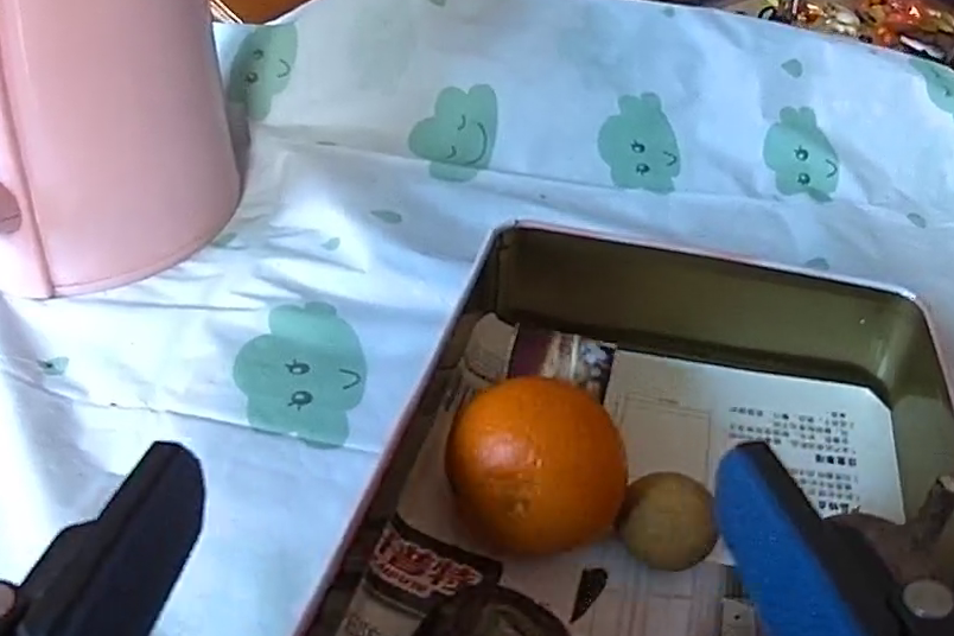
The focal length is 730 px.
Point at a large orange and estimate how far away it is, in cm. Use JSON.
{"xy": [538, 463], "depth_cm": 17.0}
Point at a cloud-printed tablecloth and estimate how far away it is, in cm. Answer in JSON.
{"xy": [573, 145], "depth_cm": 36.6}
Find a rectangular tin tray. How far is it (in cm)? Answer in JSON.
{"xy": [714, 261], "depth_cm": 22.5}
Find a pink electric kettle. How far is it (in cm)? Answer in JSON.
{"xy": [49, 13], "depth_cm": 22.1}
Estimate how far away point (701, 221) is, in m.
0.327
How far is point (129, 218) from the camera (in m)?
0.274
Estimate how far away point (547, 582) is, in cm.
17.5
